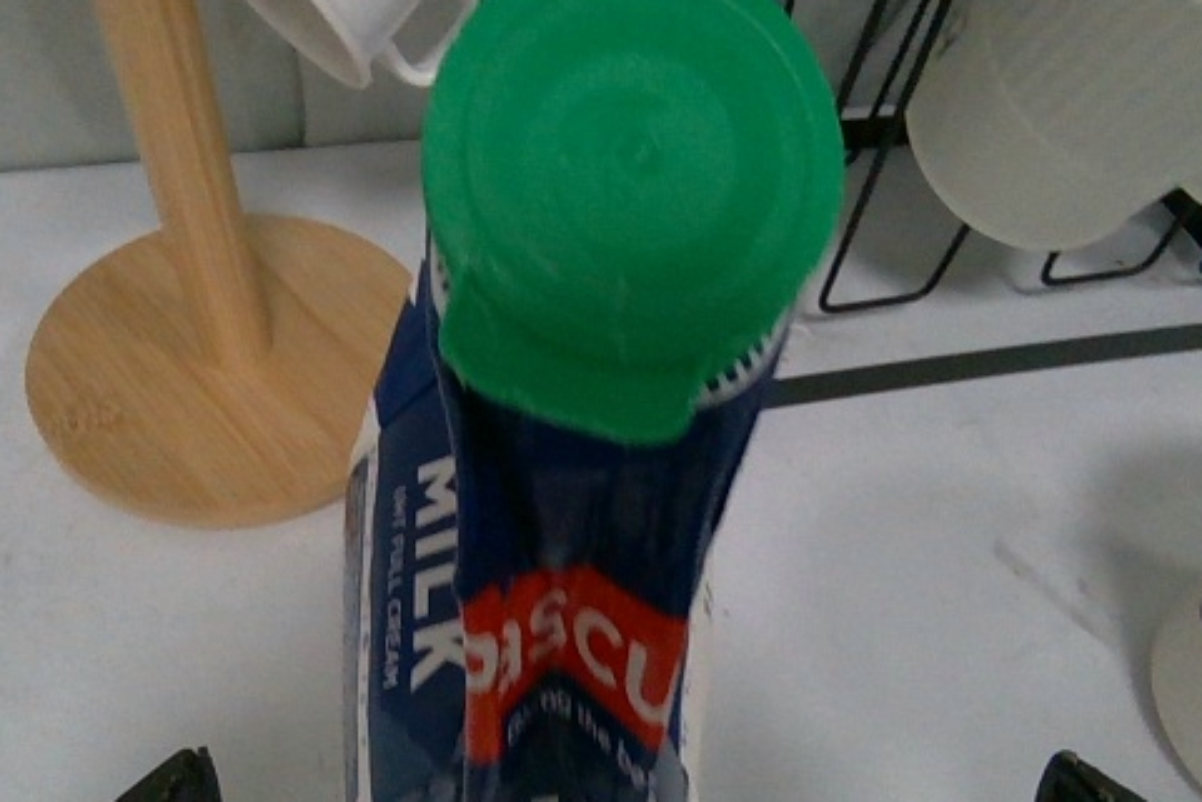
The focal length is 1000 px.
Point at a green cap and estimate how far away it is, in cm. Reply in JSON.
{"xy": [632, 131], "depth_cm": 6.4}
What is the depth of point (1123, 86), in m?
0.225
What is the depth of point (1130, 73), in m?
0.220
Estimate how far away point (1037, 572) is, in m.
0.301
